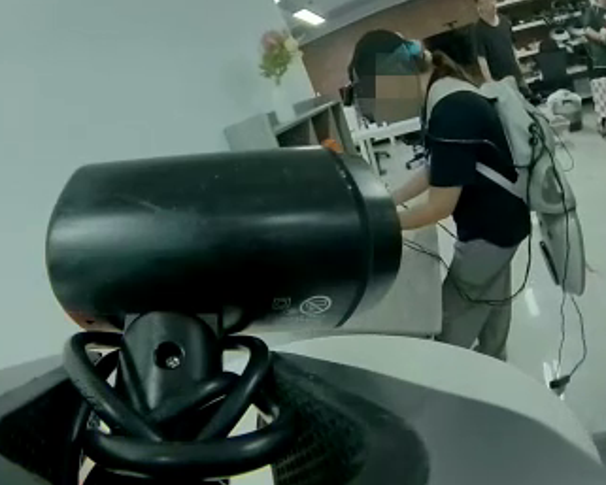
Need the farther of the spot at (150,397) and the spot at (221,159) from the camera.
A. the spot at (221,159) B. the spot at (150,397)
A

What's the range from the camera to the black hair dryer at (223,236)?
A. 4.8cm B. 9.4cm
B

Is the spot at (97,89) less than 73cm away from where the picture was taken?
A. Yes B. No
A

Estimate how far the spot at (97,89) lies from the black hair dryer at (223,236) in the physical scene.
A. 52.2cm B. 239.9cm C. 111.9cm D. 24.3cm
A

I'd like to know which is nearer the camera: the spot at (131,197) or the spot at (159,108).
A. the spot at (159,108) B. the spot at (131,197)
B

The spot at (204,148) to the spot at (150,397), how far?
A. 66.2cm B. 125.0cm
A

